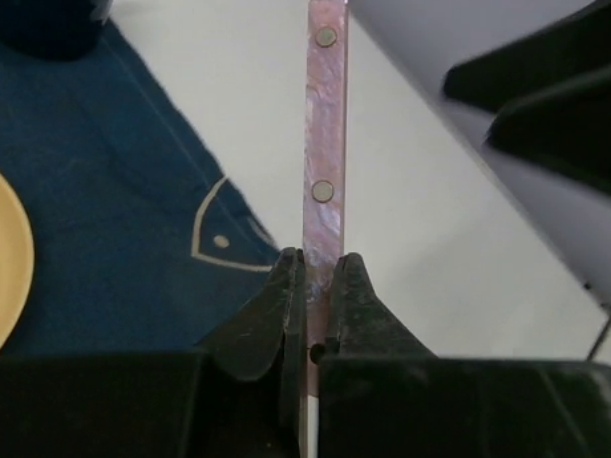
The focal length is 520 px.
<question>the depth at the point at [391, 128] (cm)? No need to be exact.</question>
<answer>59cm</answer>
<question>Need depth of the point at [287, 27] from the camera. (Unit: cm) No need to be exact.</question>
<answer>60cm</answer>
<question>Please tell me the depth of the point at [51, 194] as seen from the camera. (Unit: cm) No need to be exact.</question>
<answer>35cm</answer>
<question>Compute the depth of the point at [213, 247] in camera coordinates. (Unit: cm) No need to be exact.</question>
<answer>39cm</answer>
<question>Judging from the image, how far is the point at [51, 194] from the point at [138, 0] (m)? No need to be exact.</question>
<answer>0.25m</answer>
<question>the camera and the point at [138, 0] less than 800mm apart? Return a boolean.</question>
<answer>true</answer>
